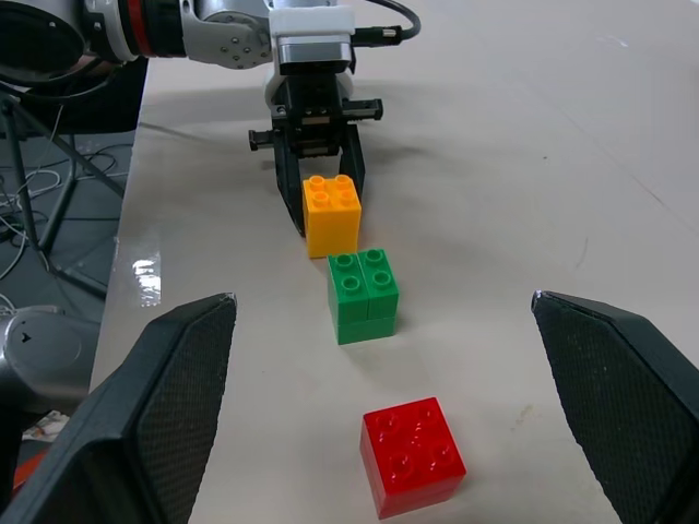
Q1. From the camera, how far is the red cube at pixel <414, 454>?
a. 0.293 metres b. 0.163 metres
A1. b.

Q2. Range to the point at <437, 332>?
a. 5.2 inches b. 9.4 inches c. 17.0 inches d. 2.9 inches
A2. b.

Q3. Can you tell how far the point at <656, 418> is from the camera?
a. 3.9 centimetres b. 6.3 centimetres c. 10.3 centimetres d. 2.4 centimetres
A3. b.

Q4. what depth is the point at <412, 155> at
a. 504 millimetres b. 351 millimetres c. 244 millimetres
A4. b.

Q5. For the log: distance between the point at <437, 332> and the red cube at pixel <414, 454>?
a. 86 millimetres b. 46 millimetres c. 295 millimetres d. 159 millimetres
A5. a.

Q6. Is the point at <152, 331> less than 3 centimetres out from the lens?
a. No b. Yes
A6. a.

